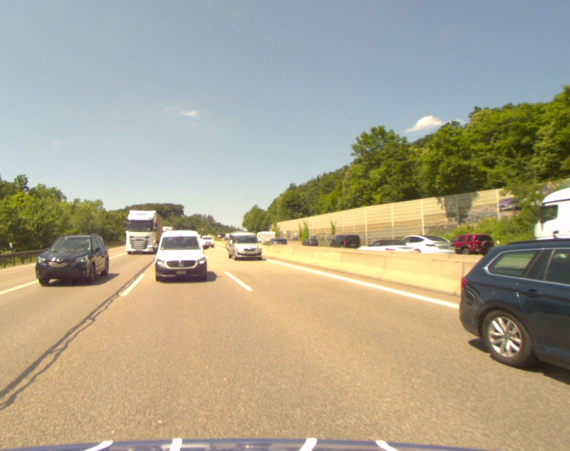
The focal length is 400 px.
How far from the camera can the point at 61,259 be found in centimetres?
1142

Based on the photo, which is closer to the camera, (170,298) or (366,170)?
(170,298)

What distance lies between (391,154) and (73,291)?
56.7 meters

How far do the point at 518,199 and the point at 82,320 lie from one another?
45.4m

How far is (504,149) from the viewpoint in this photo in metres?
54.3

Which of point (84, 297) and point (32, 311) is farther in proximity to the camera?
point (84, 297)

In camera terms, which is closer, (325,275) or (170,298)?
(170,298)

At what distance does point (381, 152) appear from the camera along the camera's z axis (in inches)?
2504

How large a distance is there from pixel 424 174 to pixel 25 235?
50097mm

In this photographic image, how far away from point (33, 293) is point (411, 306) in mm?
10291

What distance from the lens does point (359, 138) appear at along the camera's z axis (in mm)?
70366

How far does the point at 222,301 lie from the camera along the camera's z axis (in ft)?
32.8

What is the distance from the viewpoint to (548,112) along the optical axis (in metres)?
49.1

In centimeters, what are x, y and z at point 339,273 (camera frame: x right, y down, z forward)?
(193, 196, 1718)

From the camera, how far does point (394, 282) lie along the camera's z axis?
43.1 ft

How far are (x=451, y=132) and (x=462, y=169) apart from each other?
500 cm

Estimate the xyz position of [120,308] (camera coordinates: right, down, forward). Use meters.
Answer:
(-3.88, 1.96, 8.66)

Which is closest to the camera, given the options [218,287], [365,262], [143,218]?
[218,287]

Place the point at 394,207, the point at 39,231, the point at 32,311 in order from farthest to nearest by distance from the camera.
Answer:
1. the point at 394,207
2. the point at 39,231
3. the point at 32,311

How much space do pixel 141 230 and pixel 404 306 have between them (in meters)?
27.7

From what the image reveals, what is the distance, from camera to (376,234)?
62.1m

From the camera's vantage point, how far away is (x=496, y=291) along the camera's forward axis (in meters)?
5.40

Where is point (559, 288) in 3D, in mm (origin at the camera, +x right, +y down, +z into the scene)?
(2768, 695, 5149)
